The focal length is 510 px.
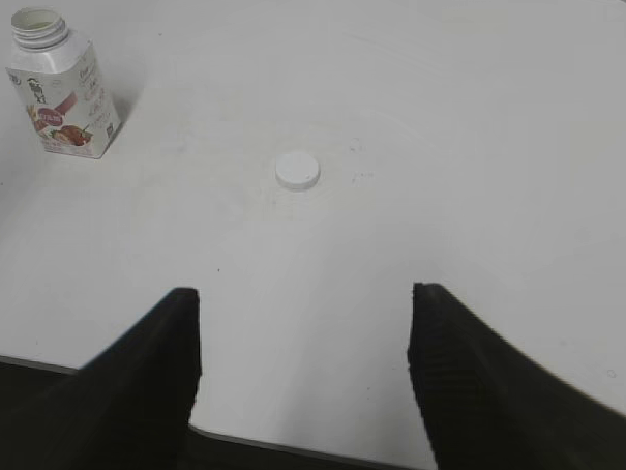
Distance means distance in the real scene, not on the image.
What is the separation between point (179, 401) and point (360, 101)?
40.9 centimetres

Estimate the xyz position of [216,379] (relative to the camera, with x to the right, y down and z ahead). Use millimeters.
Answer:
(-59, 88, 316)

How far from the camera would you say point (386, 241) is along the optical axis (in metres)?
0.38

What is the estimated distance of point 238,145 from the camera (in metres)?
0.43

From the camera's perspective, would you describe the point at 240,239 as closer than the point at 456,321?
No

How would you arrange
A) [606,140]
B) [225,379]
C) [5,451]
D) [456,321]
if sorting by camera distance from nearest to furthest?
1. [5,451]
2. [456,321]
3. [225,379]
4. [606,140]

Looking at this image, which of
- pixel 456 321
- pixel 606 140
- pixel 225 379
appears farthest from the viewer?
pixel 606 140

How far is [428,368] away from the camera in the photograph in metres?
0.11

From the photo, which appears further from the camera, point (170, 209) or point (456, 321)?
point (170, 209)

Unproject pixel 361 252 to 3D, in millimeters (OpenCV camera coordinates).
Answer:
(36, 13, 373)

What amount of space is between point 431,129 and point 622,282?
7.54 inches

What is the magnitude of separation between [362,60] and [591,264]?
286mm

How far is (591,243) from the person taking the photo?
1.257 ft

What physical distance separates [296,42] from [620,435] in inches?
20.36

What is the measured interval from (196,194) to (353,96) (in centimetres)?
18.1

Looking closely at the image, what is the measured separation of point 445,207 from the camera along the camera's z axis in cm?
40.1

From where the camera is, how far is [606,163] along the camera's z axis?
1.424 feet

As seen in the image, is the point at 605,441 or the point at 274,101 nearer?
the point at 605,441

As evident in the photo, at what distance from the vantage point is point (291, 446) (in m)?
0.30

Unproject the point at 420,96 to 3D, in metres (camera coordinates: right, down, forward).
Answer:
(0.102, -0.131, 0.480)

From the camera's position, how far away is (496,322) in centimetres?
34.5

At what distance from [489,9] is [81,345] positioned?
0.54m

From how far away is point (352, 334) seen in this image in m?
0.33
